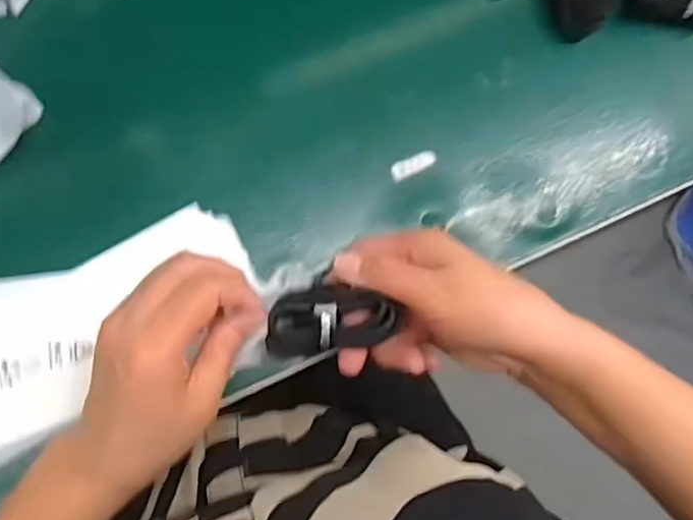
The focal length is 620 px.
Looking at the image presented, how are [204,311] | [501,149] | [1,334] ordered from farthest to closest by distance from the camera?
[501,149] > [1,334] > [204,311]

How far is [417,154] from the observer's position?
0.405m

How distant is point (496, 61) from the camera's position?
42.3cm

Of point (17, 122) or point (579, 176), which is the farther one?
point (579, 176)

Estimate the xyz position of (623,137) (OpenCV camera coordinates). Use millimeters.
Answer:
(182, -80, 434)

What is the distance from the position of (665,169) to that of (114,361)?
0.367 m

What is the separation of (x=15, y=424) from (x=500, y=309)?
0.273 m

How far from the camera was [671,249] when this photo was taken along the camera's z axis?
49.01 inches

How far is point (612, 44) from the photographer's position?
0.445 m

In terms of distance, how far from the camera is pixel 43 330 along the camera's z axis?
344 millimetres

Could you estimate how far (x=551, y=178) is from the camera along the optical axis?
0.416m

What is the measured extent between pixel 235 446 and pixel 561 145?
284 mm

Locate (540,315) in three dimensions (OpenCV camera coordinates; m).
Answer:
(0.097, 0.029, 0.321)

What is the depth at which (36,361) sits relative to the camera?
0.341 m

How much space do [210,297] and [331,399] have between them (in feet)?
0.589

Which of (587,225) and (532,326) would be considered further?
(587,225)

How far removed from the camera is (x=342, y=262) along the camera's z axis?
13.37 inches

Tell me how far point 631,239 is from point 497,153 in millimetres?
925

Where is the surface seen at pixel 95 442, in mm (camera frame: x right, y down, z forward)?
(-118, 86, 281)

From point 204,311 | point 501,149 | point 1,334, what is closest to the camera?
point 204,311

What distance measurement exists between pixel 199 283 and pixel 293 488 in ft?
0.349

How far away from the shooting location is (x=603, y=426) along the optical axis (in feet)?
1.144

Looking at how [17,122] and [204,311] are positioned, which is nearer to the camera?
[204,311]
